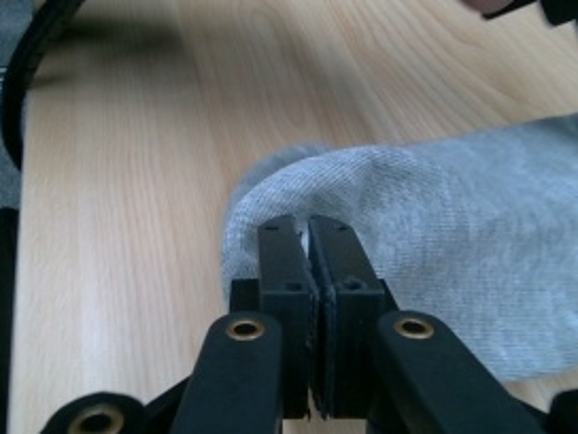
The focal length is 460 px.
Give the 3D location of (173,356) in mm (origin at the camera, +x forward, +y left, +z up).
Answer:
(152, 39, -46)

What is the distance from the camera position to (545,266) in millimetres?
141

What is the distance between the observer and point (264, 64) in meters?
0.252

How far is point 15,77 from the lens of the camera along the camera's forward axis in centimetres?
21.3

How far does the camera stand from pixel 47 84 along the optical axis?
8.79 inches

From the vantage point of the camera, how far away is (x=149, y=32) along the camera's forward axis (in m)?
0.259

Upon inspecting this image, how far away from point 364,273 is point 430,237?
0.163 ft

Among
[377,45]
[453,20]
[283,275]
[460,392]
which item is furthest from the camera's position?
[453,20]

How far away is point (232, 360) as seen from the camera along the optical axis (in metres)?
0.061

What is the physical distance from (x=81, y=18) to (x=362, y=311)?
262 mm

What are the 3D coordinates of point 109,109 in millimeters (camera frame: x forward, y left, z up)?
(217, 86, 51)

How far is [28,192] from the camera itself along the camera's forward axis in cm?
18.3

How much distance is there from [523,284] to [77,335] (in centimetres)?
13.9

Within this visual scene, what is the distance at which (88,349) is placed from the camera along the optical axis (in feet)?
0.488

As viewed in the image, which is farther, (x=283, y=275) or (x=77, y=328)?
(x=77, y=328)

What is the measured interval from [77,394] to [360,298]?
0.363 ft

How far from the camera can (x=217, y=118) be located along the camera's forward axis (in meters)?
0.223

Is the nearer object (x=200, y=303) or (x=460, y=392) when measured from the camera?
(x=460, y=392)

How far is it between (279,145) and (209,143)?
0.107 feet

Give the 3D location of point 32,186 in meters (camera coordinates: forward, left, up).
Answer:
(0.186, 0.106, 0.013)

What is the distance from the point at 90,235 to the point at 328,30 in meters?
0.187

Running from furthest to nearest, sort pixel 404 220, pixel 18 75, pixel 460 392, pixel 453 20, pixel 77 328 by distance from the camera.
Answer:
pixel 453 20
pixel 18 75
pixel 77 328
pixel 404 220
pixel 460 392

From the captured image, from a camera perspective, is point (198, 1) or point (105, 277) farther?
point (198, 1)
